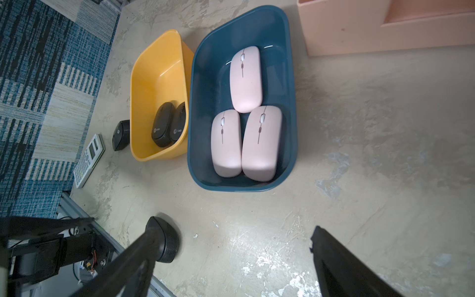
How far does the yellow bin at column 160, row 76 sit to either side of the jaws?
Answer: 19.6 cm left
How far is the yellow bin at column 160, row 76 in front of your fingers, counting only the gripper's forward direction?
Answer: Approx. 40.1 cm
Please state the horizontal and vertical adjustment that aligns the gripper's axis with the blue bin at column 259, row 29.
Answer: 3.7 cm right / 12.6 cm up
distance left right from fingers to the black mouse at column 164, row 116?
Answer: 15.9 cm left
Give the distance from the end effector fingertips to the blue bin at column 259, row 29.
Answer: Approx. 28.4 cm
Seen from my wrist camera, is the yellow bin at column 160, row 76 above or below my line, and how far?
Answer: 4.7 cm up
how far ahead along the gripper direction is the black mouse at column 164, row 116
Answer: Approx. 29.6 cm
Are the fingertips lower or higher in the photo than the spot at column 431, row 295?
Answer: Higher
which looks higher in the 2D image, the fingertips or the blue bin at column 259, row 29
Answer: The blue bin at column 259, row 29
